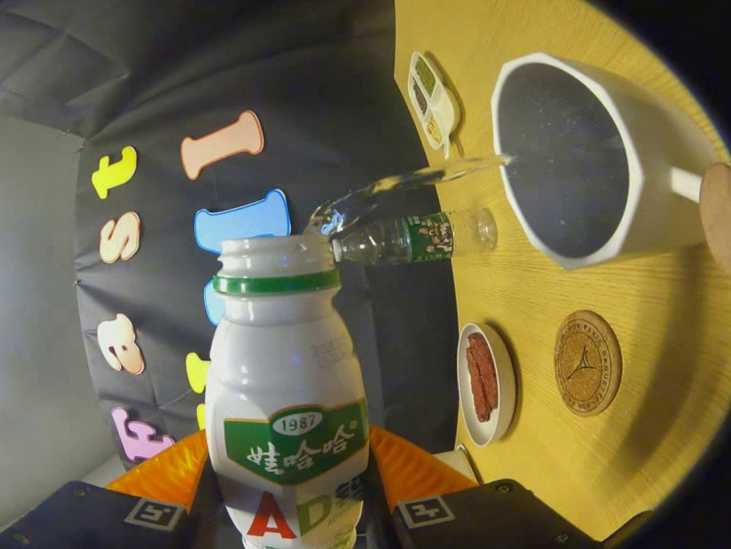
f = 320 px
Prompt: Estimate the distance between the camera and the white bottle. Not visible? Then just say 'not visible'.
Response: around 77mm

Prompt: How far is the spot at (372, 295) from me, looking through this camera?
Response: around 731mm

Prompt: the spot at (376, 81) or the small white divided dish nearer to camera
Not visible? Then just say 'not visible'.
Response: the small white divided dish

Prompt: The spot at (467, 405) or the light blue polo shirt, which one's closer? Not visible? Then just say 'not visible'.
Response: not visible

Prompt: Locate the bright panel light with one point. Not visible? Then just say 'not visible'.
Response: not visible

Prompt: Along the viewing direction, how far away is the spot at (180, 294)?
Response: around 786mm

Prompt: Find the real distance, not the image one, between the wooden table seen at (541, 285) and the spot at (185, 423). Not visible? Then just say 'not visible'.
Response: around 1013mm

